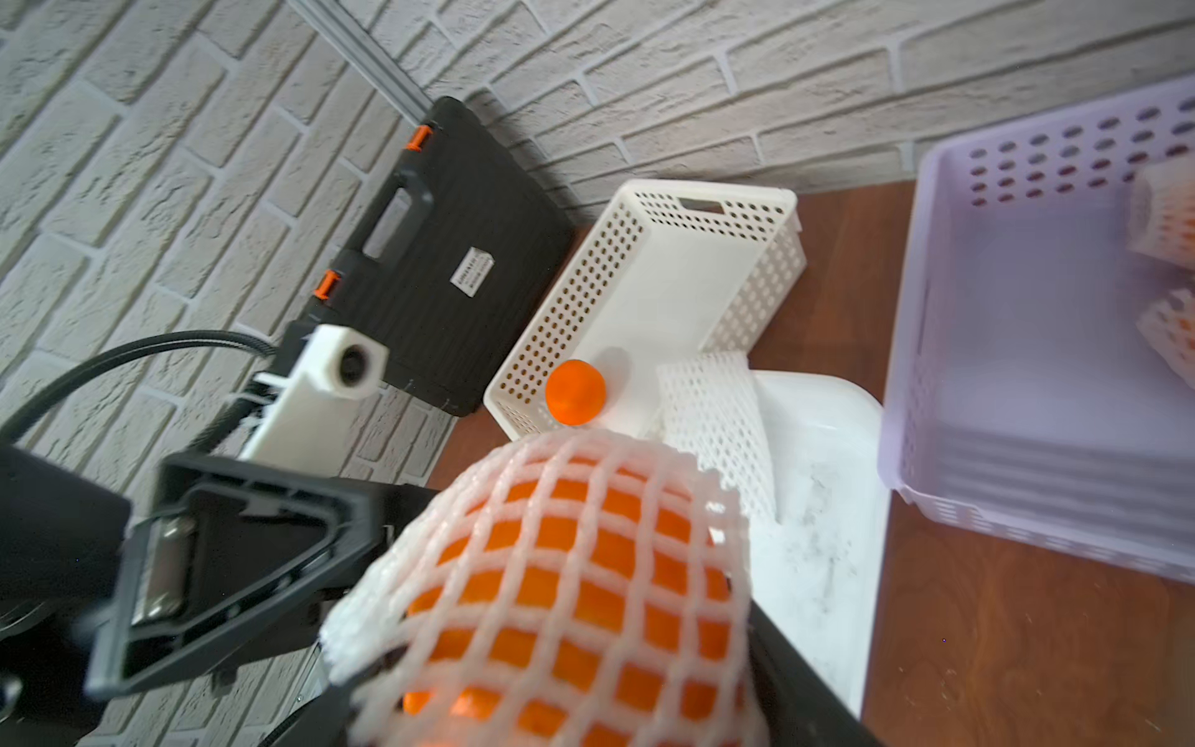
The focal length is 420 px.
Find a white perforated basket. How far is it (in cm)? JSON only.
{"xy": [674, 284], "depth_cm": 53.0}
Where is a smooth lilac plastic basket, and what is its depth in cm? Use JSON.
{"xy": [1039, 437], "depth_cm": 26.4}
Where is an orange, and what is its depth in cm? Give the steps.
Pixel: (574, 393)
Edge pixels: (544, 392), (605, 392)
Size in pixels = 605 - 544 = 61 px
Physical size: about 7.3 cm
Distance from the camera = focal length * physical size / size in pixels = 420 * 7.3 / 61 = 50.3 cm
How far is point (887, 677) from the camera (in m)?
0.27
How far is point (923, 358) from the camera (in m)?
0.29
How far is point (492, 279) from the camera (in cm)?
65.8
